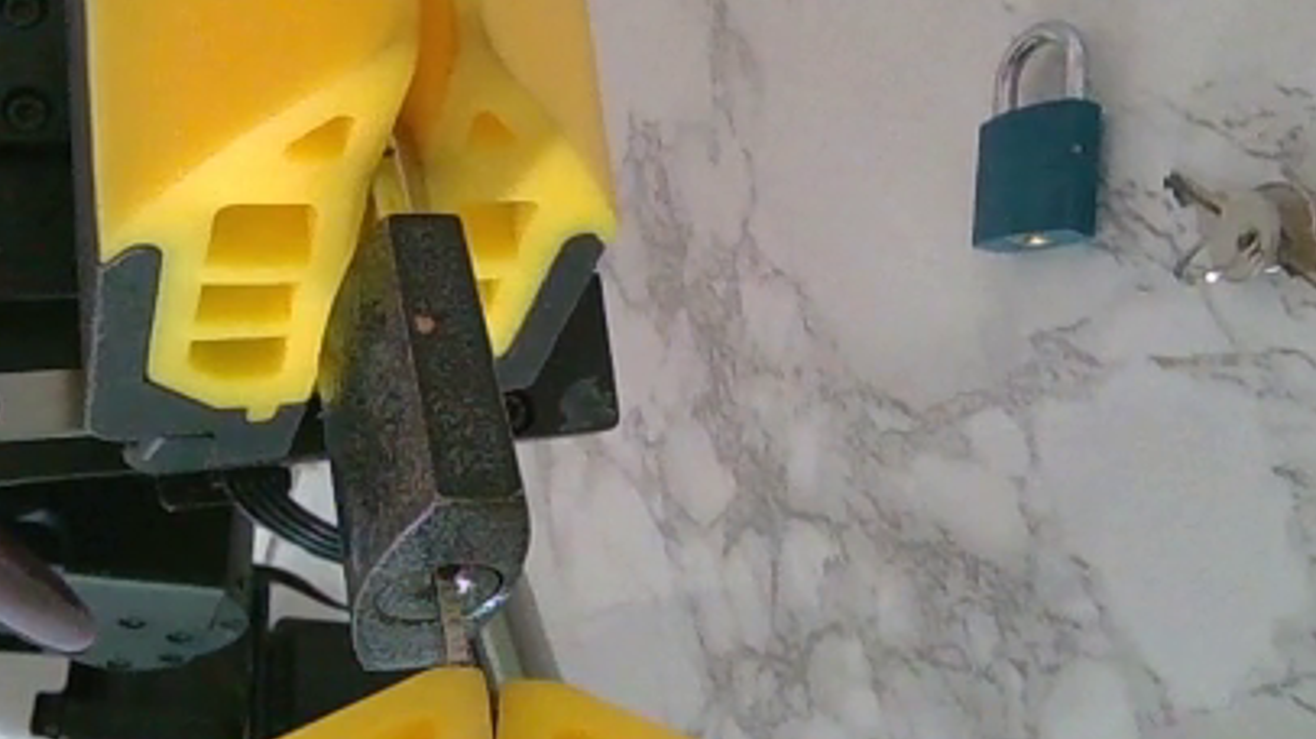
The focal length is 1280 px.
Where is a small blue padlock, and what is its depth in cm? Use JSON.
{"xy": [1038, 153], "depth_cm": 22.8}
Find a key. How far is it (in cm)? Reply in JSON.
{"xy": [1304, 251], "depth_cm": 18.6}
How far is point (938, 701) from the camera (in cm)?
24.0
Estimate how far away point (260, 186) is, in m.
0.115
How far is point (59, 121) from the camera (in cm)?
17.0
